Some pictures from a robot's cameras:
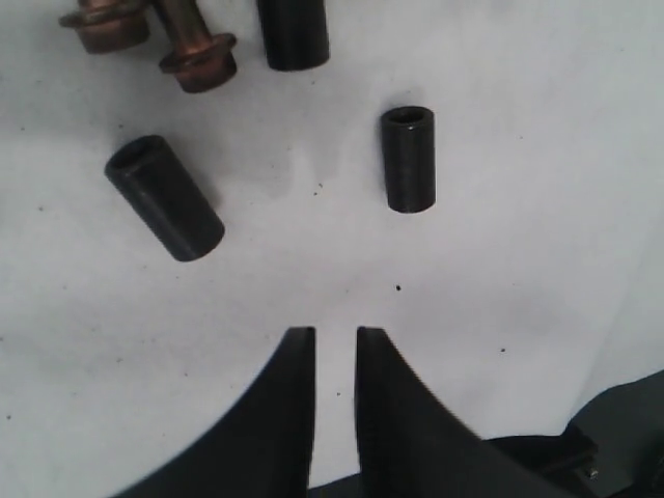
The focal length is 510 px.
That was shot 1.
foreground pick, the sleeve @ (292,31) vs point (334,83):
The sleeve @ (292,31).
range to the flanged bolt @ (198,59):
0.124 m.
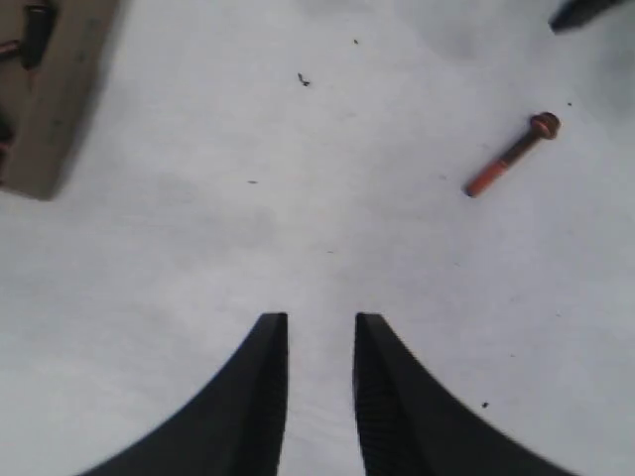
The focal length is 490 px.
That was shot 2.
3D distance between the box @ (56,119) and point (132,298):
0.121 m.
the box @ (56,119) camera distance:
0.306 m.
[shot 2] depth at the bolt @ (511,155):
0.337 m.
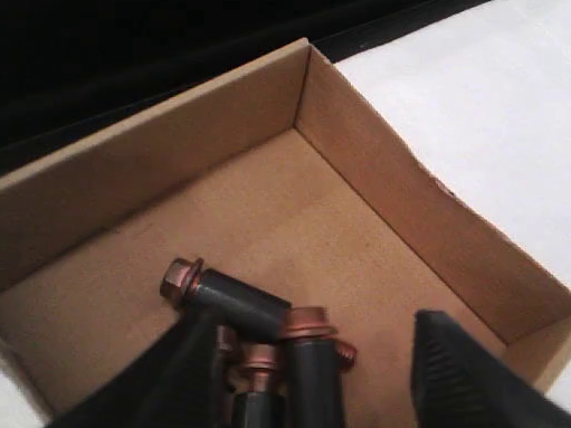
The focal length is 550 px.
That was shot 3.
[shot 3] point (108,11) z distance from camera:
0.244 m.
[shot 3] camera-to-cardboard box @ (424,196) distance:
0.210 m.
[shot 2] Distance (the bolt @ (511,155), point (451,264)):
0.086 m.
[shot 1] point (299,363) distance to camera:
0.096 m.
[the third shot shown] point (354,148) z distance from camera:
0.228 m.
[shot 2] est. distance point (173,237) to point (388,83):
0.181 m.
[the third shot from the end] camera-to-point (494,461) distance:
0.068 m.
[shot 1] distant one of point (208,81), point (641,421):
Point (641,421).
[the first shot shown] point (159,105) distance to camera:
0.139 m.
